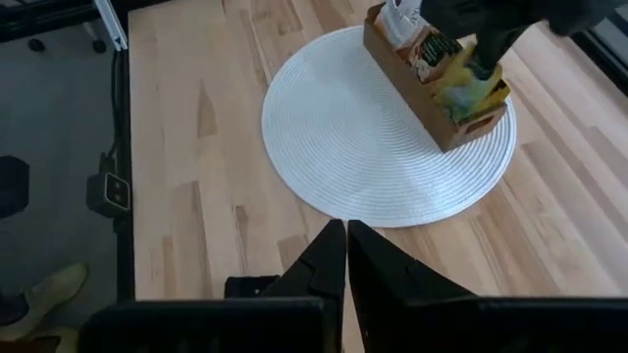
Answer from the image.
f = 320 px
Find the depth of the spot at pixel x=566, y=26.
Maybe 25.3 cm.
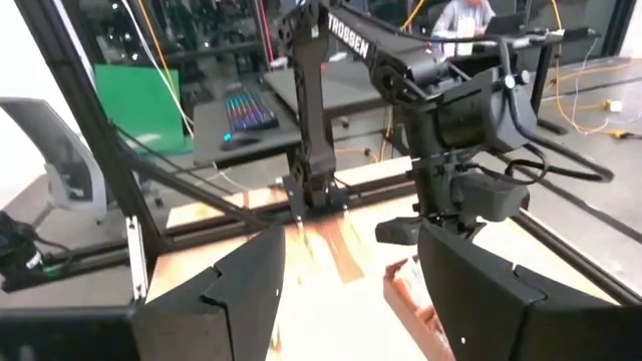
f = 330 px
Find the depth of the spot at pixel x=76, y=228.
Maybe 229.9 cm.
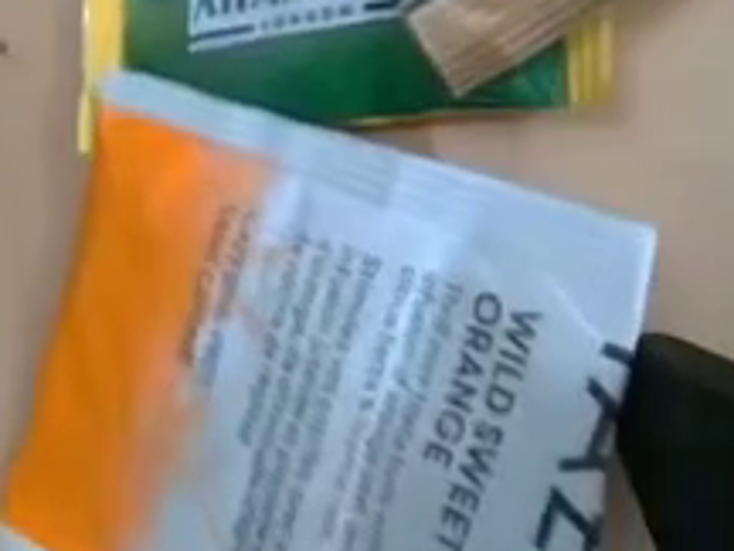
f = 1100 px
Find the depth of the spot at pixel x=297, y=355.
Maybe 11.9 cm.
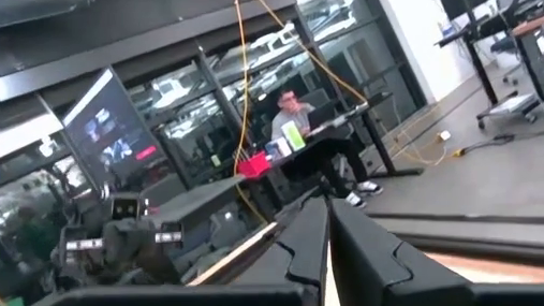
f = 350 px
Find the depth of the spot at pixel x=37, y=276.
Maybe 324.3 cm.
